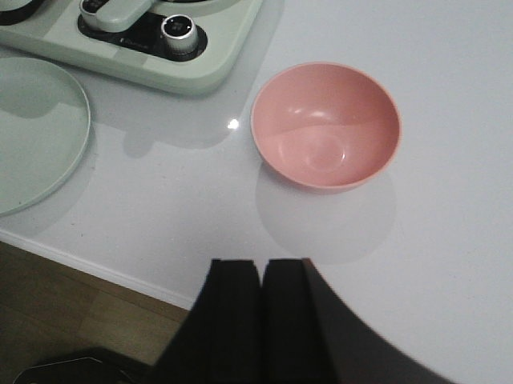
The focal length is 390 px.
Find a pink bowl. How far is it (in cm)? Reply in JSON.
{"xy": [326, 125], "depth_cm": 40.2}
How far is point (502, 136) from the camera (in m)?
0.417
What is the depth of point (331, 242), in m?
0.367
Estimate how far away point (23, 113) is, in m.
0.414
